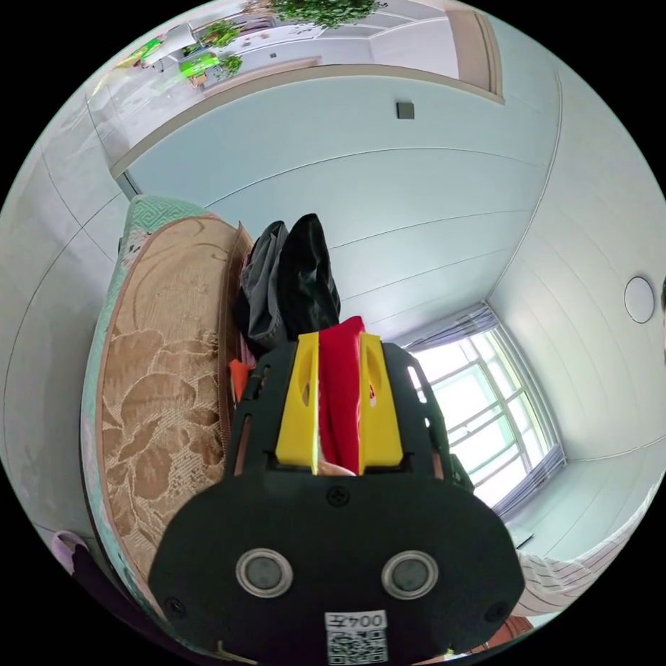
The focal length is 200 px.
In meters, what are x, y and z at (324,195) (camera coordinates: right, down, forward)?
(-0.081, -1.261, 1.607)

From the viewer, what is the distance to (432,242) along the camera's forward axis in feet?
7.726

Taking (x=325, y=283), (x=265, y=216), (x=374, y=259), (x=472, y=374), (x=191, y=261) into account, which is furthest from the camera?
(x=472, y=374)

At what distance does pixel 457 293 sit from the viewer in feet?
11.075

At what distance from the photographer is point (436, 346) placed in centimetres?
357.8

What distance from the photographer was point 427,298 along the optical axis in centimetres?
330.6

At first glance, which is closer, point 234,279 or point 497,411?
point 234,279

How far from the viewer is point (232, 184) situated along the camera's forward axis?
1244 mm

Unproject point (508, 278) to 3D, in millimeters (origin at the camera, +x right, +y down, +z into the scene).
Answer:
(3500, -1126, 3024)

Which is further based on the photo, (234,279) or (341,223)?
(341,223)

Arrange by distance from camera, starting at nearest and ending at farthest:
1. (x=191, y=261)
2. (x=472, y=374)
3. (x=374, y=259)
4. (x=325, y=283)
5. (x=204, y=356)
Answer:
(x=204, y=356) → (x=191, y=261) → (x=325, y=283) → (x=374, y=259) → (x=472, y=374)

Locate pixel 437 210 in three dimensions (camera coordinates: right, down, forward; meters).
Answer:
(1.240, -1.475, 1.963)

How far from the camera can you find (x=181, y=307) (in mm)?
337

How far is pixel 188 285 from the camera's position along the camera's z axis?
1.239 feet

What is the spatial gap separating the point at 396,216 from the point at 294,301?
2.104 metres

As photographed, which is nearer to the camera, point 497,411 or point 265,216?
point 265,216

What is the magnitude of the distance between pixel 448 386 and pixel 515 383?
1.558 meters

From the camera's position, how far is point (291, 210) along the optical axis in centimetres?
163.9

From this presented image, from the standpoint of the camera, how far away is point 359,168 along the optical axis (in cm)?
145.5

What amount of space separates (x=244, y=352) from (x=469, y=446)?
4.045m

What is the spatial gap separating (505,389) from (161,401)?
472.6cm

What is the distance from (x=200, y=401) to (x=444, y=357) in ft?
13.521

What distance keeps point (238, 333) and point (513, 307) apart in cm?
473.5
